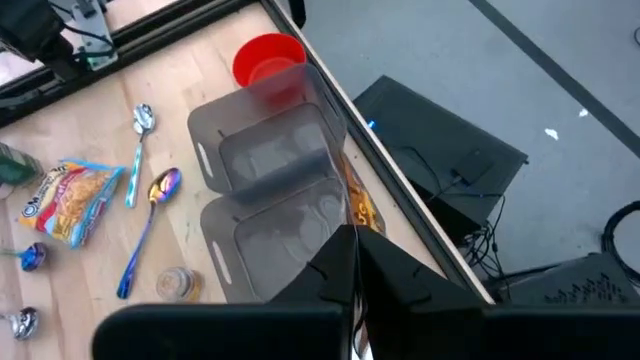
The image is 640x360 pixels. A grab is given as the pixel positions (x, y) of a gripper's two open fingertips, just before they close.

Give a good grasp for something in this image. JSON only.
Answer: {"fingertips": [[128, 114], [162, 121]]}

